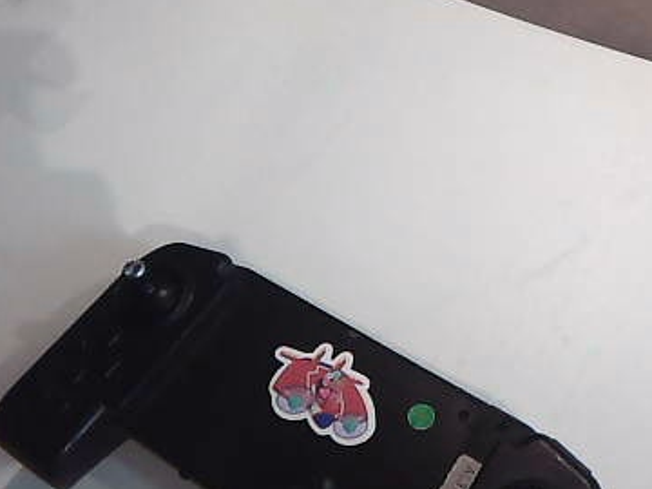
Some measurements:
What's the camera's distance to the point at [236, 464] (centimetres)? 31.1cm, roughly.
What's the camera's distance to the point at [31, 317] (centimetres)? 39.8cm, roughly.
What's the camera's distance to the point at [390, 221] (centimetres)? 37.6cm, roughly.
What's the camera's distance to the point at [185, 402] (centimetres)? 32.7cm, roughly.
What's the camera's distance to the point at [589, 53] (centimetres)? 39.2cm, roughly.
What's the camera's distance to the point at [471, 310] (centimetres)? 34.6cm, roughly.
